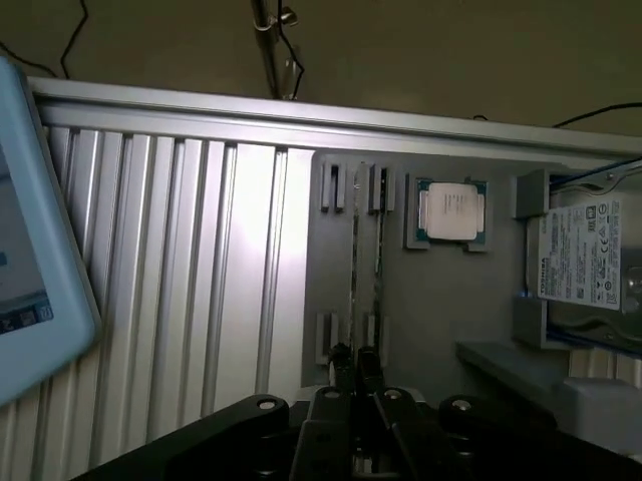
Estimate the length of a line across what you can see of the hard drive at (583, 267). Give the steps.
Physical size: about 10.5 cm
Edges: (583, 173), (583, 342)
Apparent size = 342 - 173 = 169 px
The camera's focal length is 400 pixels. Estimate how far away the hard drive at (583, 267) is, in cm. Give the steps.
Distance = focal length * physical size / apparent size = 400 * 10.5 / 169 = 24.9 cm
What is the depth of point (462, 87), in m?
1.196
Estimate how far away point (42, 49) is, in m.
1.136
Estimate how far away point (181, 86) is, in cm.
115.2
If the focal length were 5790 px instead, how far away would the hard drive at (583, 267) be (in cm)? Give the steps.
Distance = focal length * physical size / apparent size = 5790 * 10.5 / 169 = 359.7 cm
